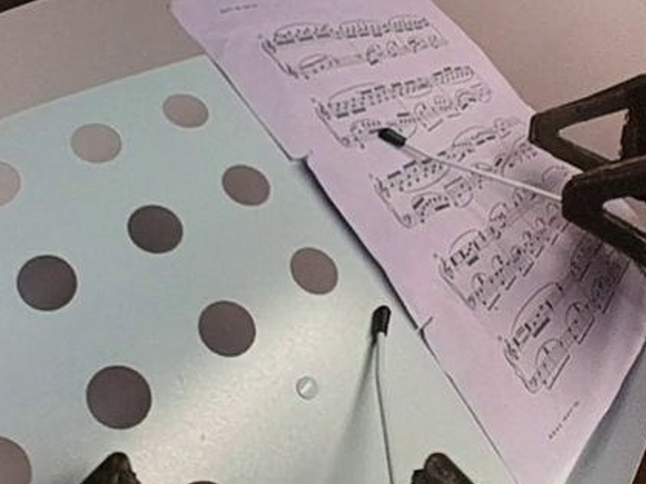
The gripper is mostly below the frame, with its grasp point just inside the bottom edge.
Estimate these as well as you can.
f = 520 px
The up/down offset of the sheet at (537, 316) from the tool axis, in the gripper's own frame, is 4.8 cm down.
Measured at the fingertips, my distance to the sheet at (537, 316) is 17.8 cm.
